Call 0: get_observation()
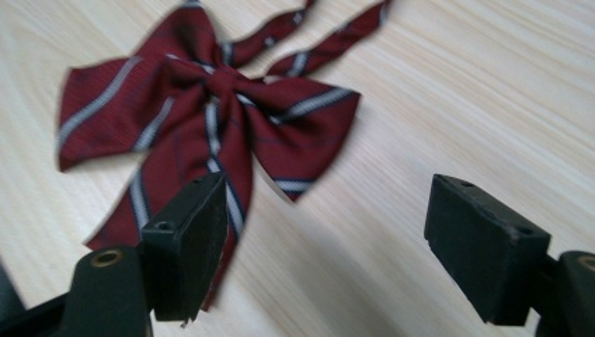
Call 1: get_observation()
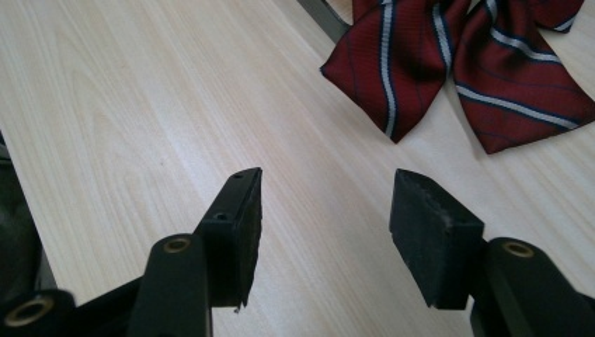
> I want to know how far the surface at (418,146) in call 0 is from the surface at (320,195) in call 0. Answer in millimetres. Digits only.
52
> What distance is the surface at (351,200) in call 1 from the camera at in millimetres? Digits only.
173
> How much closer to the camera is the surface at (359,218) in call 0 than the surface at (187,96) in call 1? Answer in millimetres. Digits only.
69
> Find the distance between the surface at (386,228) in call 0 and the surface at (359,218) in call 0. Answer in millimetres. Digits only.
12
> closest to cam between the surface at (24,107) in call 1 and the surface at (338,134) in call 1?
surface at (338,134) in call 1
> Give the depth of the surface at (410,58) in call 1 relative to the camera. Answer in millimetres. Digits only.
159
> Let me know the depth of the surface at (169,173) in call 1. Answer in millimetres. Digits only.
194
